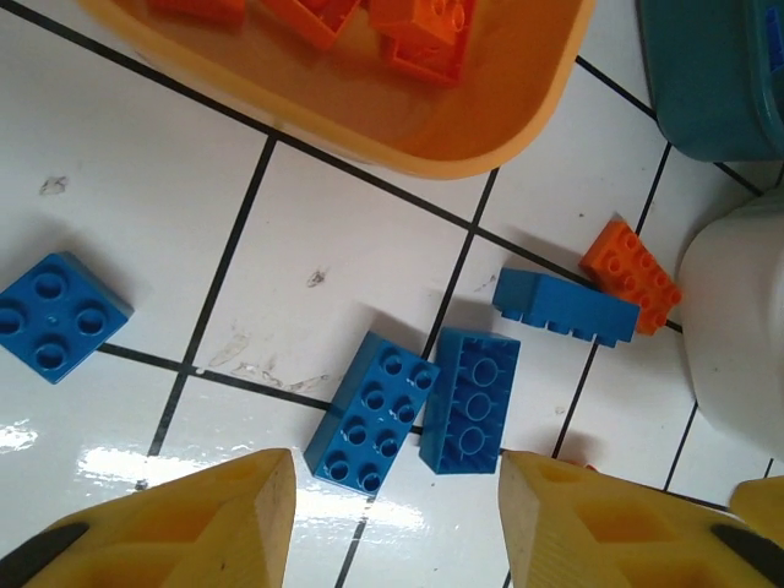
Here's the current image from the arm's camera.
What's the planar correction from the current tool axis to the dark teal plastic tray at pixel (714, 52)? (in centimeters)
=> You'd move 14 cm to the right and 7 cm up.
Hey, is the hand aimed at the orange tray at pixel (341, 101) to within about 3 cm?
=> no
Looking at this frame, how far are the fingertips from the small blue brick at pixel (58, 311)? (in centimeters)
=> Approximately 13 cm.
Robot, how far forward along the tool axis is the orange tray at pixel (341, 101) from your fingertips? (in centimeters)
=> Roughly 14 cm.
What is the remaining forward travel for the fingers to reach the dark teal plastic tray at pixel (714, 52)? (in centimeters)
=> Around 17 cm to go.
